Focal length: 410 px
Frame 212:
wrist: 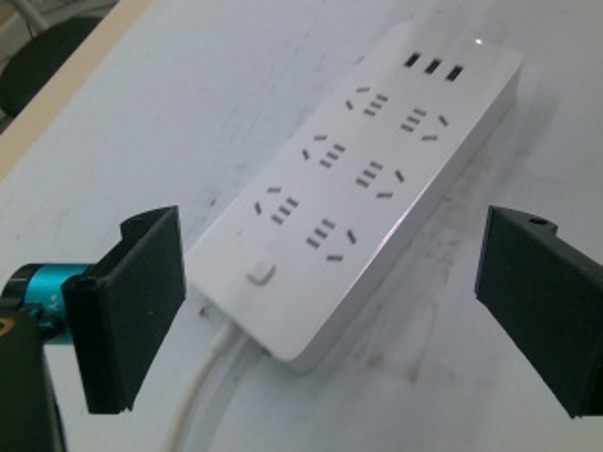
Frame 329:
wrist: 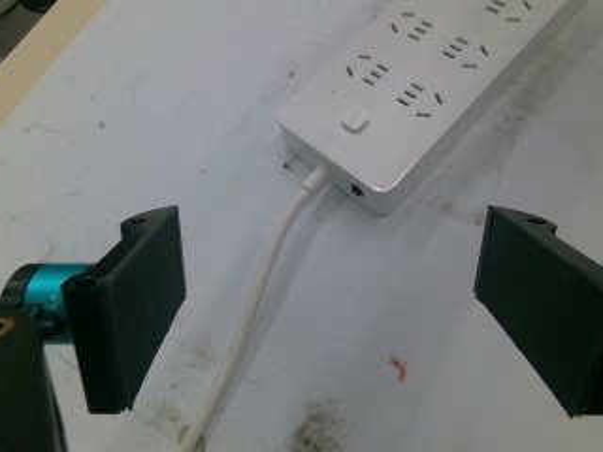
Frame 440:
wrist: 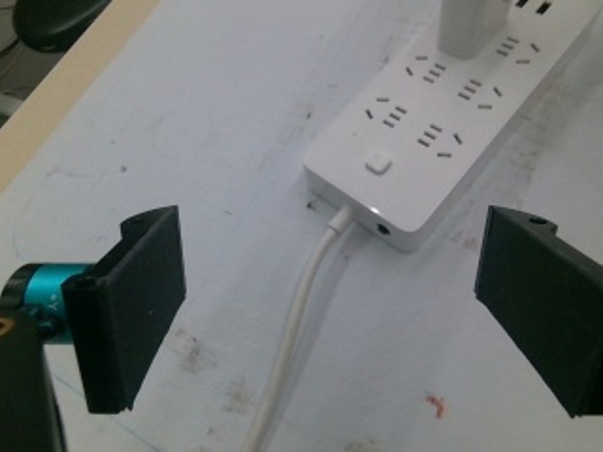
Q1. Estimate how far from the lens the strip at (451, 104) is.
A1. 252 mm

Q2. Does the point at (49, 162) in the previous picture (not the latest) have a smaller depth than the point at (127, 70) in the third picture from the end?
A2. yes

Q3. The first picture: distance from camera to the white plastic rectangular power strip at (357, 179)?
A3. 220 mm

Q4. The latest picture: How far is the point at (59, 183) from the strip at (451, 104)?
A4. 299 mm

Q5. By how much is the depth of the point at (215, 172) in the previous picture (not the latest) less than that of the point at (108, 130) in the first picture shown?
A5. 71 mm

